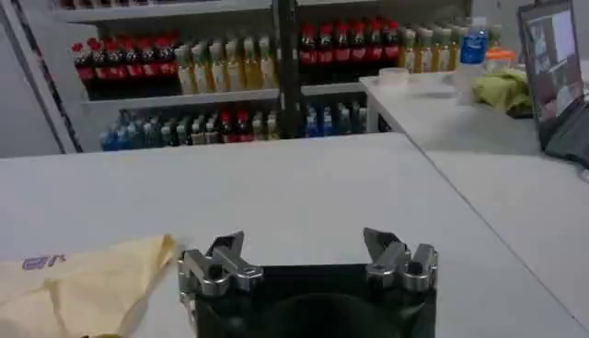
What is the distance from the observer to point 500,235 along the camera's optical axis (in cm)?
36.4

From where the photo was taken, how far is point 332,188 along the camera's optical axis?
1.563ft

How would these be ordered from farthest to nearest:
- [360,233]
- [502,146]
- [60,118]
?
[60,118] → [502,146] → [360,233]

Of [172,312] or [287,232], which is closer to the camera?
[172,312]

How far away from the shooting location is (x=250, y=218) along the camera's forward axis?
420mm

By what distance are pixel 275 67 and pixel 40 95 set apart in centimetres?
167.4

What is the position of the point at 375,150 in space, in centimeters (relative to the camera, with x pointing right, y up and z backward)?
(15.1, 4.8, -59.1)

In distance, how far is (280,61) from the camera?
47.42 inches

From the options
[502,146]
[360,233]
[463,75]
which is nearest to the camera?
[360,233]

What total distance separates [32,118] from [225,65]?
1611 mm

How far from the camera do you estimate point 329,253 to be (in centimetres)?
35.4

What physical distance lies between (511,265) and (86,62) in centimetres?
160.4

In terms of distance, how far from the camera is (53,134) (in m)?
2.054

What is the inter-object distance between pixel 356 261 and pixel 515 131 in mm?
526

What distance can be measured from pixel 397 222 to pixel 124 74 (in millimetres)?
1366

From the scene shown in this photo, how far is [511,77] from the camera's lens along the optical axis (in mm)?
789

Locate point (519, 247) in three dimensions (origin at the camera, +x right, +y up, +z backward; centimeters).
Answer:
(25.3, -8.3, -34.4)

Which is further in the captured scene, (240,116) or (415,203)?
(240,116)

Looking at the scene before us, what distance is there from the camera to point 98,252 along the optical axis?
0.373 meters

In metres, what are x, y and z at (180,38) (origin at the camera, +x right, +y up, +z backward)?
(-0.583, 0.680, -1.504)

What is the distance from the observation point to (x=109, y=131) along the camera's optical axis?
1.459 m

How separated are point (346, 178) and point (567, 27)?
59.6cm

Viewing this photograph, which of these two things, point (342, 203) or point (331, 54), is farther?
point (331, 54)
